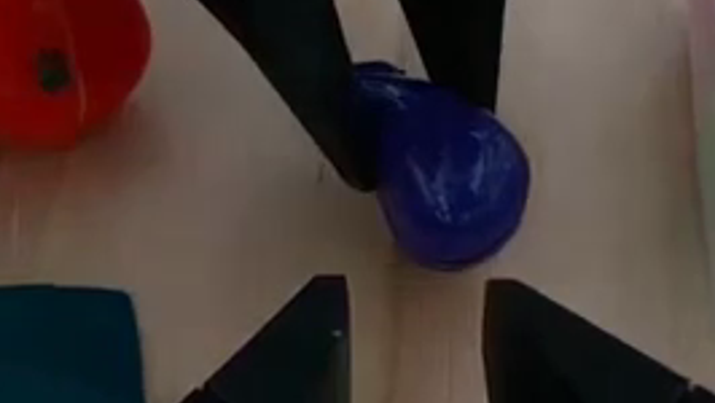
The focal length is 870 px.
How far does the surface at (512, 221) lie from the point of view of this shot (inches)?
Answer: Approximately 8.3 in.
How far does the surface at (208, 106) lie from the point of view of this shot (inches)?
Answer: Approximately 10.3 in.
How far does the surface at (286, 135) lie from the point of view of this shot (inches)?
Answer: Approximately 10.1 in.
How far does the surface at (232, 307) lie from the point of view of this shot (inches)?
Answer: Approximately 8.7 in.
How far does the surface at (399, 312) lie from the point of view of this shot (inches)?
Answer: Approximately 8.8 in.
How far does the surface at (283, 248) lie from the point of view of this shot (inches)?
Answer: Approximately 9.2 in.
